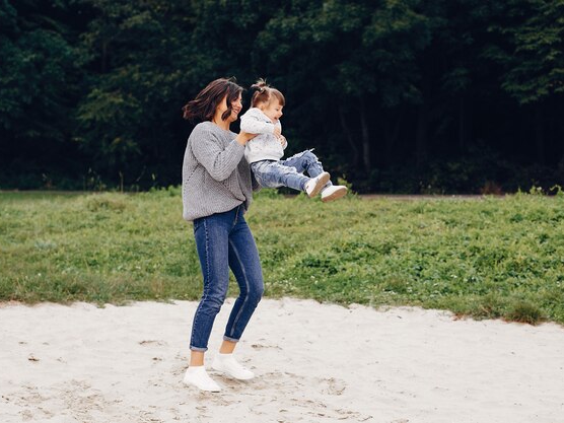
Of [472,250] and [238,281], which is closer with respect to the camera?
[238,281]

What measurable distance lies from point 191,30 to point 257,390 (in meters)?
26.0

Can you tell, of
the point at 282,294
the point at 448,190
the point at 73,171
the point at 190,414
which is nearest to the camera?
the point at 190,414

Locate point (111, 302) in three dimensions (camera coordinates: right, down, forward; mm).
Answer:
(-1856, 992, 8855)

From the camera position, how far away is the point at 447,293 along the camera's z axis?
958cm

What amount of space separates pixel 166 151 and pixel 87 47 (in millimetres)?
4847

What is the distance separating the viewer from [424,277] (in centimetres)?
1023

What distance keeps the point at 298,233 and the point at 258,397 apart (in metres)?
7.45

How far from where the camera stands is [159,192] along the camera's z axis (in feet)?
61.3

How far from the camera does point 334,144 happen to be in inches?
1163

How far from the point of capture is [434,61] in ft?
97.2

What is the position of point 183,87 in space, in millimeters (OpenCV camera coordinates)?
(-3378, -4227, 27834)

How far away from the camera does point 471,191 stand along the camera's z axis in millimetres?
25932

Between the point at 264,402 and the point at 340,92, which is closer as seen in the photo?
the point at 264,402

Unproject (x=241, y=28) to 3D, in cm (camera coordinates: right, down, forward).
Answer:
(-138, -629, 2806)

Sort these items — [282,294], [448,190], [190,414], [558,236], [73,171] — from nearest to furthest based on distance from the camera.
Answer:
[190,414] → [282,294] → [558,236] → [448,190] → [73,171]

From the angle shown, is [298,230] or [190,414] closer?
[190,414]

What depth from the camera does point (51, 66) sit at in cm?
2775

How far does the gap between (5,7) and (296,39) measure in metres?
10.3

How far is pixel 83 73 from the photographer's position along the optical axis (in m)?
30.3

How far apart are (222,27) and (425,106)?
25.7 ft

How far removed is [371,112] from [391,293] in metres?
21.8

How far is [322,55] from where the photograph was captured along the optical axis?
26.4 meters
